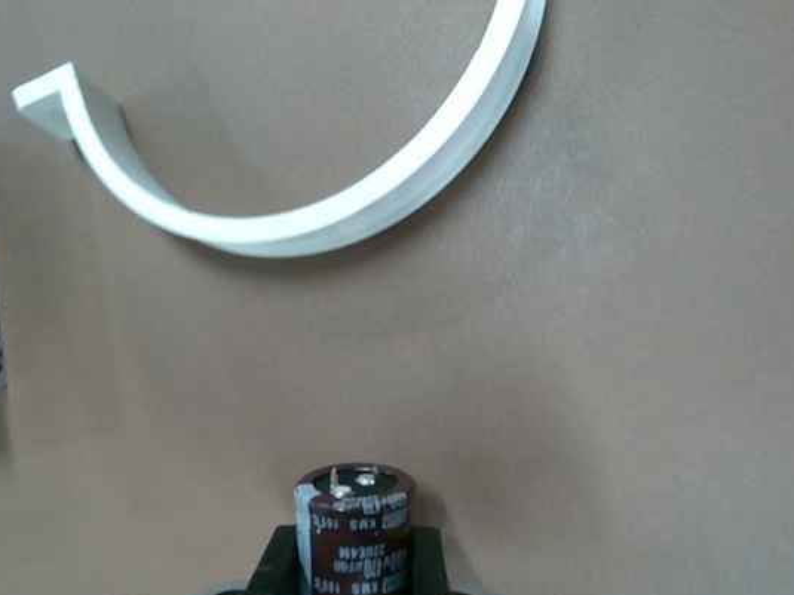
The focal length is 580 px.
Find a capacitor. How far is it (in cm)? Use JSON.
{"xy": [352, 508], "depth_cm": 13.1}
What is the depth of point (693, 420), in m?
0.152
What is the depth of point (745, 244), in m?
0.148
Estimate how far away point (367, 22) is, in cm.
18.2
